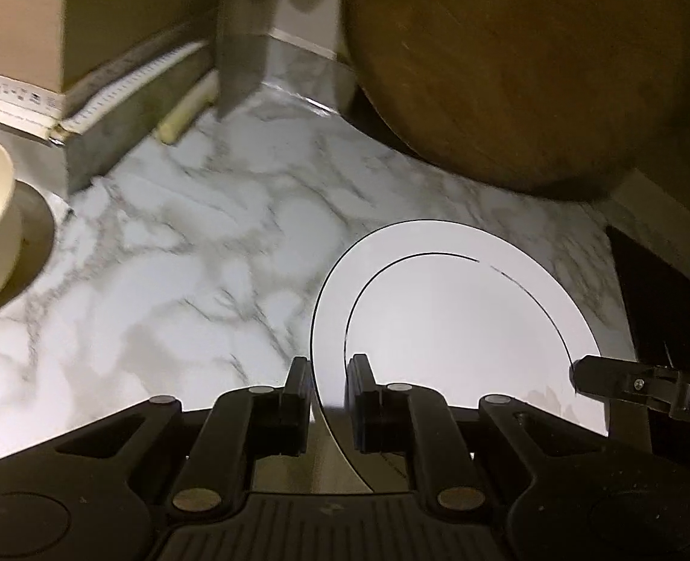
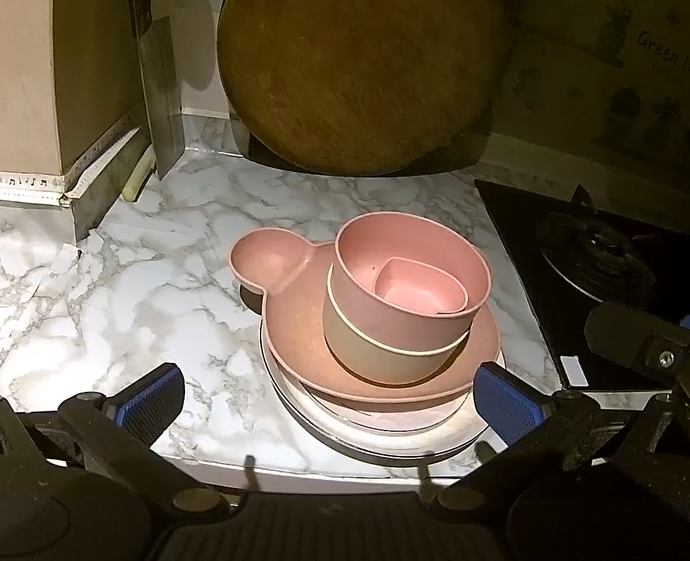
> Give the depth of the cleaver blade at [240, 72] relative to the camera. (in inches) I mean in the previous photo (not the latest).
14.5 inches
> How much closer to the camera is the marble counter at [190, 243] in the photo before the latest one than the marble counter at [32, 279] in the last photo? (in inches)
3.0 inches
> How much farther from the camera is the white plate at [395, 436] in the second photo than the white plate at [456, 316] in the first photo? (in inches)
4.3 inches
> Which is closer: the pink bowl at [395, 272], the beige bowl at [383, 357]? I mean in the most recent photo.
The beige bowl
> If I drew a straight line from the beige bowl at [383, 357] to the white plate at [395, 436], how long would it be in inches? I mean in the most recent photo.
2.5 inches
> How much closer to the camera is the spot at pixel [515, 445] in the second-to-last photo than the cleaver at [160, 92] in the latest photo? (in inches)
15.9 inches
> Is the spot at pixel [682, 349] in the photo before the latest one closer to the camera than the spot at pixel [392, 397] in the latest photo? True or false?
False
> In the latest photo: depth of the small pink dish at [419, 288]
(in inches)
13.9 inches
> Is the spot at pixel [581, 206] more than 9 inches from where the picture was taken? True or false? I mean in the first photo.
True
